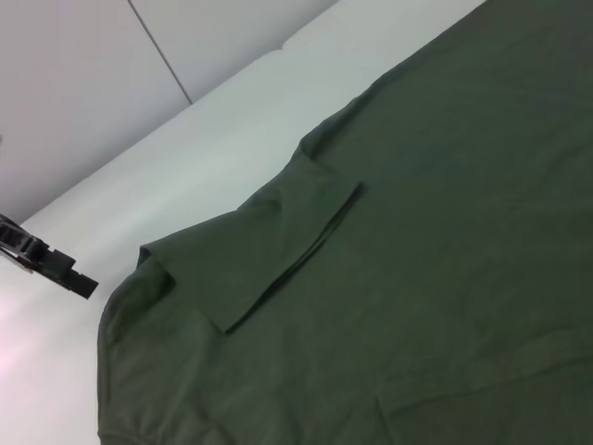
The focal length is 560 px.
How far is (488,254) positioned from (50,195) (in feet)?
2.23

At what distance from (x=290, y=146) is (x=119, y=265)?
0.23 m

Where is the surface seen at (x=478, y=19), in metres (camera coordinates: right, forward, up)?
(0.209, 0.673, 0.243)

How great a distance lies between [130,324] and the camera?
510 millimetres

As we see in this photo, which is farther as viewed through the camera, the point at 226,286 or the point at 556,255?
the point at 226,286

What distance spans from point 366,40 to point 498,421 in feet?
1.94

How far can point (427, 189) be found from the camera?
478 millimetres

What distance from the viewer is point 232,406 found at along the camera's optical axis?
394 mm

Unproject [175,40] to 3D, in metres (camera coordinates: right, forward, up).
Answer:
(-0.190, 0.847, 0.275)

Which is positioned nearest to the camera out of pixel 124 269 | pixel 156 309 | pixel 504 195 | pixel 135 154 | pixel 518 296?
pixel 518 296

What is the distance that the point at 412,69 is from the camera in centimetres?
65.1

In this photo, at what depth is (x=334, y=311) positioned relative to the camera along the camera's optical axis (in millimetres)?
418

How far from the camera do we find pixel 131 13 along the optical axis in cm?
80.2

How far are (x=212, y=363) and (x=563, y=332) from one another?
247 mm

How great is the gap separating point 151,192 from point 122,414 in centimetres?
33.6

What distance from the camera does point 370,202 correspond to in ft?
1.64

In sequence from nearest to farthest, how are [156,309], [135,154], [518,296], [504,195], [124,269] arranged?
1. [518,296]
2. [504,195]
3. [156,309]
4. [124,269]
5. [135,154]

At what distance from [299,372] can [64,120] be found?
600 millimetres

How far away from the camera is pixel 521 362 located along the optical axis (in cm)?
32.7

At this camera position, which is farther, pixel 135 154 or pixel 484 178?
pixel 135 154

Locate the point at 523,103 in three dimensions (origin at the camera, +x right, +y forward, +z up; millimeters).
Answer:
(200, 512, 109)

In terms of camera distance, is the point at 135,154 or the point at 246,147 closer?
the point at 246,147

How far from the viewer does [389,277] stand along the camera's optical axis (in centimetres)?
42.0
